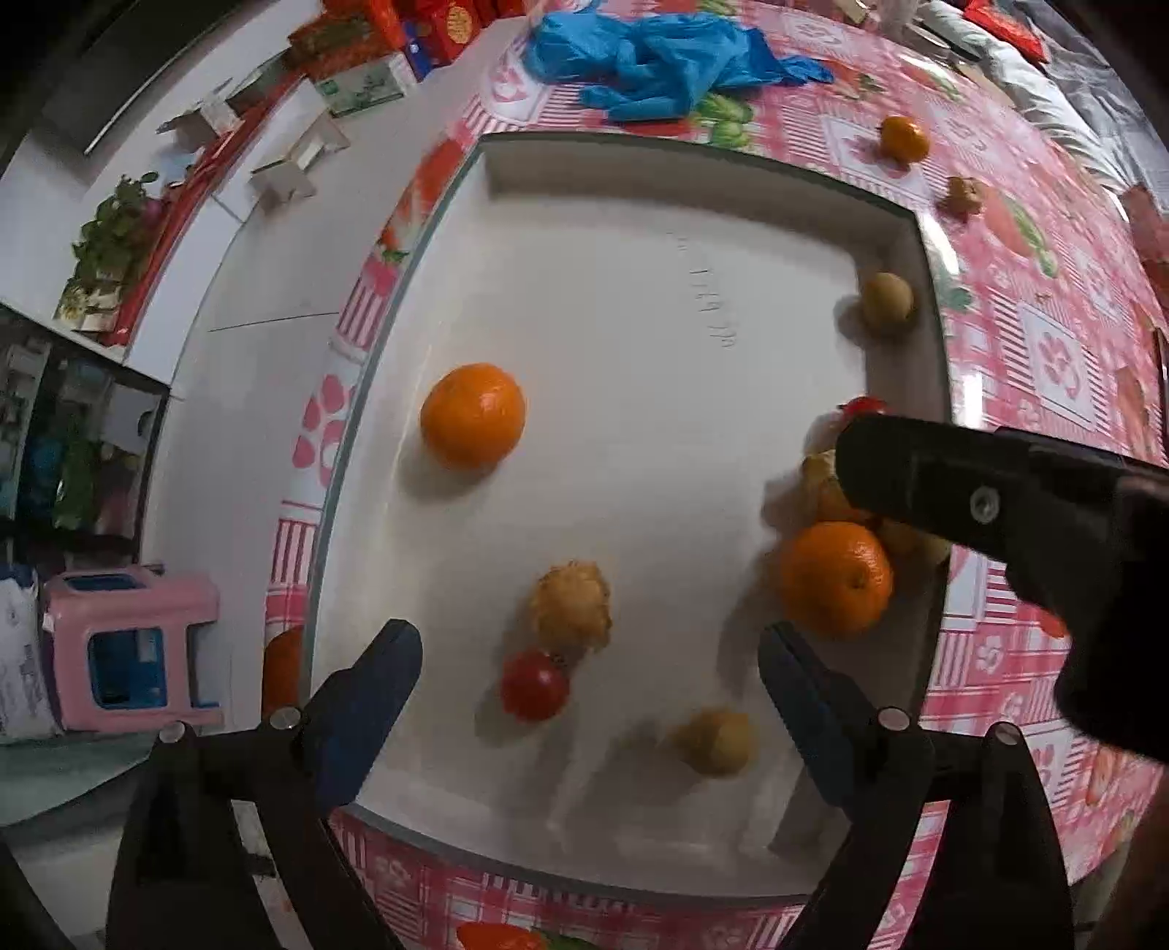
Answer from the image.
<question>Which is the more faraway one, the orange at (476, 410) or the white tray at (663, 294)?</question>
<answer>The white tray</answer>
<question>Determine whether the orange at (476, 410) is wider than 0.06 m. Reply YES or NO.</question>
<answer>NO</answer>
